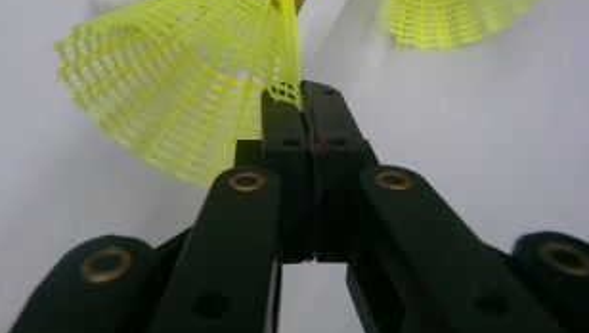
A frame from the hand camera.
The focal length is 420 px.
Which one is closer up, pixel (456,22) or pixel (312,190)? -> Pixel (312,190)
Which one is closer up, pixel (8,244) or pixel (557,39)? -> Pixel (8,244)
Which one is closer up, pixel (398,261) or pixel (21,270)? -> Pixel (398,261)
How far do you reckon pixel (398,261) is from pixel (8,244)? -> 0.161 meters
the depth at pixel (368,186)? -> 0.076 meters
What's the as-the-crow-flies distance from pixel (21,270) to pixel (456,22)? -> 0.212 meters
dist pixel (368,186) to pixel (557,39)? -> 0.178 meters
